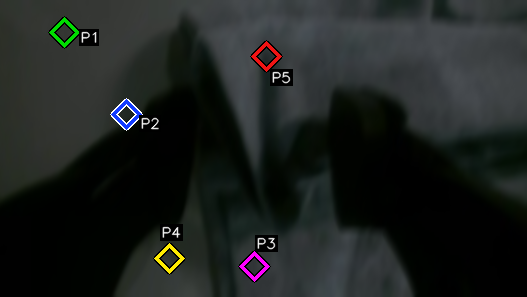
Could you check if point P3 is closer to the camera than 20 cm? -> yes
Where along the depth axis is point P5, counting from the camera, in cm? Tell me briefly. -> The camera depth at point P5 is 12.8 cm.
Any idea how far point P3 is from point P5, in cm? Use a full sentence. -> Taking depth into account, point P3 and point P5 are 8.5 cm apart.
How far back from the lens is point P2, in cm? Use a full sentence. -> The range from the camera to point P2 is 13.5 cm.
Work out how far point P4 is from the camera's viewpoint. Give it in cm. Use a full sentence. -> In camera coordinates, point P4 has a depth of 14.0 cm.
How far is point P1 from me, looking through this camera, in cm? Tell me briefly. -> The depth of point P1 is 12.9 cm.
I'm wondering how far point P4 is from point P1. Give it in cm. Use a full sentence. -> The direct distance between point P1 and point P4 works out to 9.9 cm.
